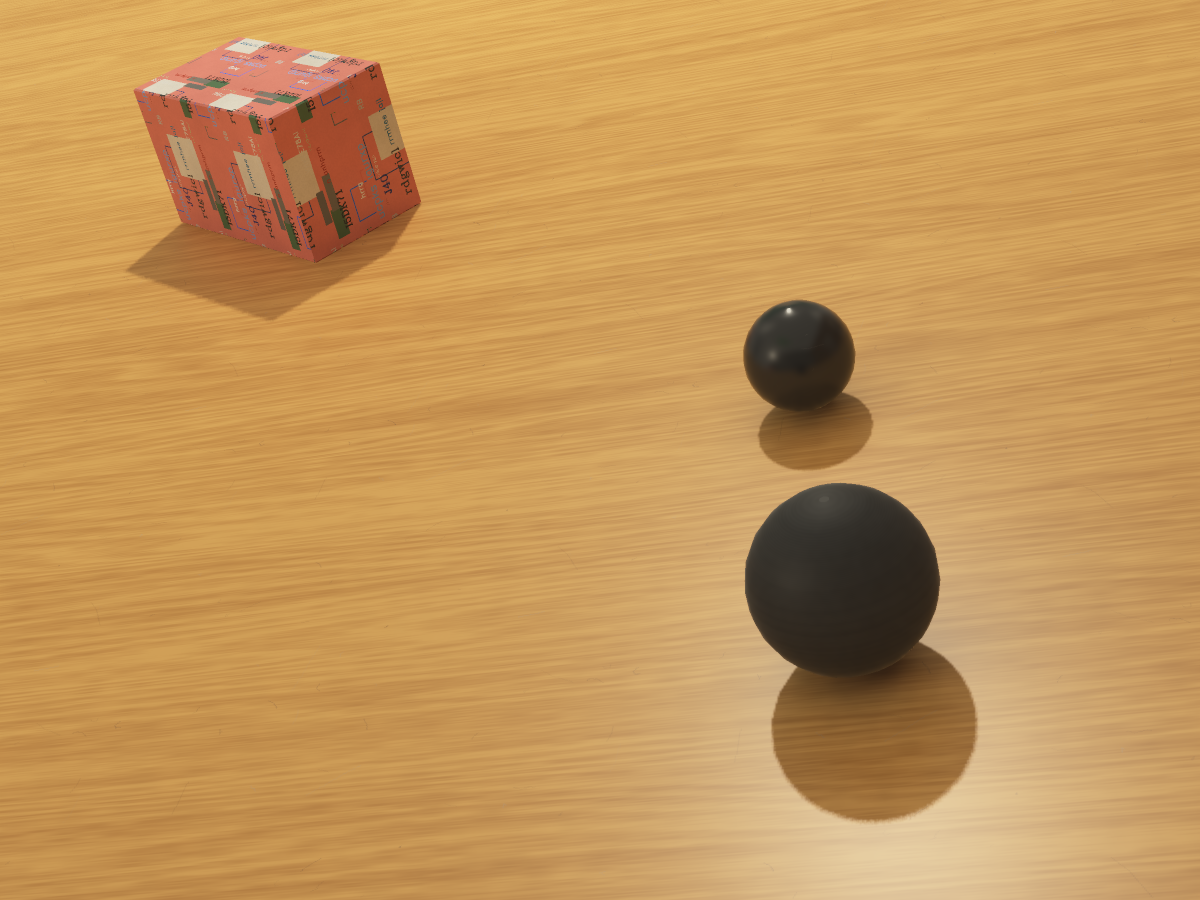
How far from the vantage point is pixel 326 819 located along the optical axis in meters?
0.648

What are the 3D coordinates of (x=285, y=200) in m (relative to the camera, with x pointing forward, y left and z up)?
(0.994, 0.142, 0.113)

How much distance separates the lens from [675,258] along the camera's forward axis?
919mm

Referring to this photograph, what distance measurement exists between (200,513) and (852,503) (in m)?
0.301

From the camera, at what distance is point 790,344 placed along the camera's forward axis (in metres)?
0.761

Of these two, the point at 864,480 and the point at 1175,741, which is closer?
the point at 1175,741

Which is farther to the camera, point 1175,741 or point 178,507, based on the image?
point 178,507

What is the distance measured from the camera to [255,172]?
1.002 meters

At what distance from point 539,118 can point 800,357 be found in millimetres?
373

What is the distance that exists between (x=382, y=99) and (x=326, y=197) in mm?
53

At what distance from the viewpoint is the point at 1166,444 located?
714 mm

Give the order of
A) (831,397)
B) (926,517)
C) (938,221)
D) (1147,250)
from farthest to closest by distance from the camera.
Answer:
(938,221)
(1147,250)
(831,397)
(926,517)

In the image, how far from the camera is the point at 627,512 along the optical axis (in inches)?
29.75

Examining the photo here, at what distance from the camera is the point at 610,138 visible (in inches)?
41.32

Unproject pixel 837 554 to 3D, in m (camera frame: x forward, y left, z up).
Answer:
(0.614, -0.066, -0.029)

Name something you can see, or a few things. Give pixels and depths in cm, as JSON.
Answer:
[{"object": "ball", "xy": [842, 580], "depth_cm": 61.3}]

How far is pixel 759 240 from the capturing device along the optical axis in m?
0.915

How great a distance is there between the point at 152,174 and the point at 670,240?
1.147ft
